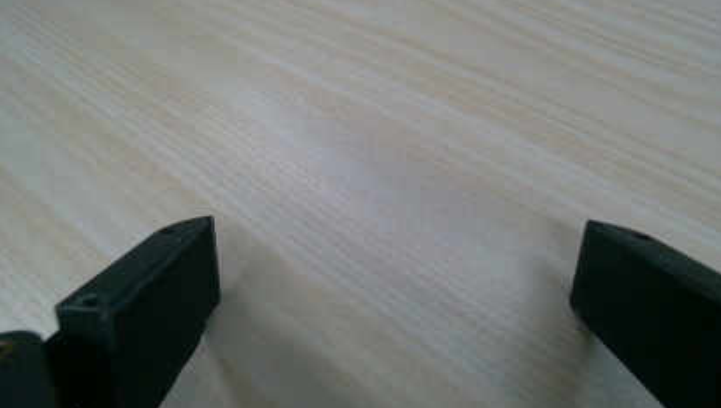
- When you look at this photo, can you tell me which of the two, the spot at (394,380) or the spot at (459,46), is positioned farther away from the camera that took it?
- the spot at (459,46)
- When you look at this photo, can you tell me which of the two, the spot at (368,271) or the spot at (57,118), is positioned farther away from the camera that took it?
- the spot at (57,118)
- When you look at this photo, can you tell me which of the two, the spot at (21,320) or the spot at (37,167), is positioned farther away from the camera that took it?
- the spot at (37,167)
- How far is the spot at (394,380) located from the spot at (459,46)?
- 12.0 centimeters
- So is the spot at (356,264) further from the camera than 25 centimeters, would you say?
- no
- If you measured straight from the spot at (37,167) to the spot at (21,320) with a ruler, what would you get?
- 5.1 centimeters
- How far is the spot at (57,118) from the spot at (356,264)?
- 11.9 centimeters
